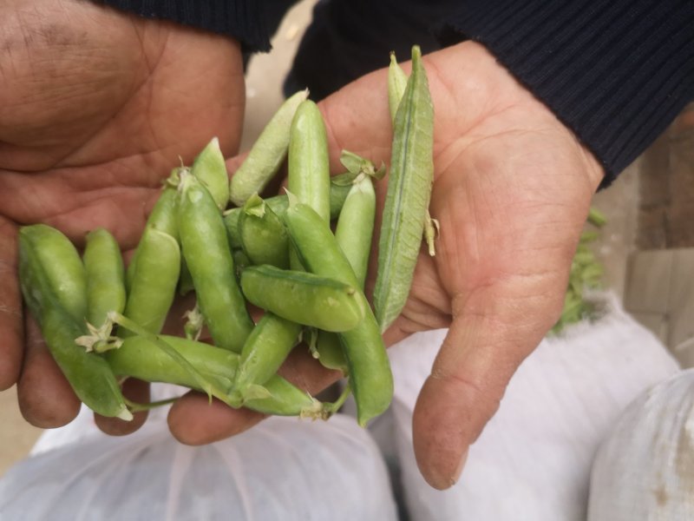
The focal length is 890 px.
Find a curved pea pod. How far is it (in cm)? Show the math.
Location: (405, 197)
Endpoints: (384, 330), (418, 49)
Apparent size = sqrt((418 - 384)**2 + (330 - 49)**2) = 283 px
Physical size ~ 9.0 cm
Distance from the camera = focal length * physical size / apparent size = 890 * 9.0 / 283 = 28.3 cm
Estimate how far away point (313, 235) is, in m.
0.271
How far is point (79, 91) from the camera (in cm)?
31.8
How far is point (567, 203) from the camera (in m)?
0.289
